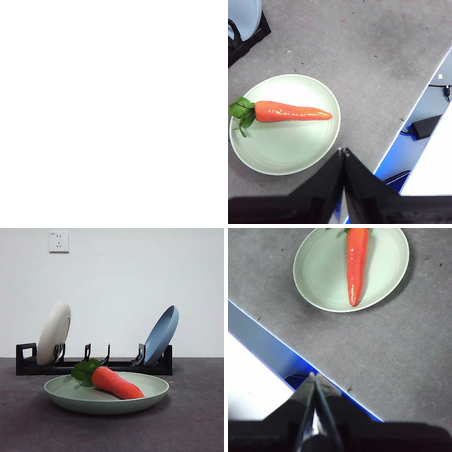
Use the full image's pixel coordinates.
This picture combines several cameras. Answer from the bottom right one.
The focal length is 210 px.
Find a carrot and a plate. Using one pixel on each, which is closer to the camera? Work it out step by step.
Carrot: at (356, 266), depth ~ 34.8 cm
Plate: at (323, 270), depth ~ 40.1 cm
Comparison: 34.8 < 40.1
Answer: carrot
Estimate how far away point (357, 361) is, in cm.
33.3
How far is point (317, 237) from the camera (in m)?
0.410
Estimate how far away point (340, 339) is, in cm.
35.2
